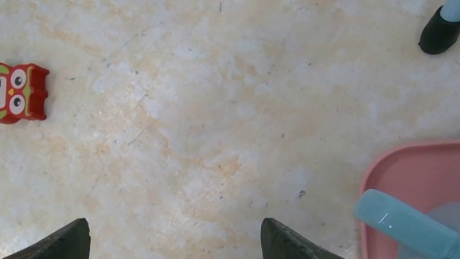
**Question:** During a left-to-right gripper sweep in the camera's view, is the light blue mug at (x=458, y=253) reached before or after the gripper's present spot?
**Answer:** after

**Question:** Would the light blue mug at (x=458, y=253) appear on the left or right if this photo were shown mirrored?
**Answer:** left

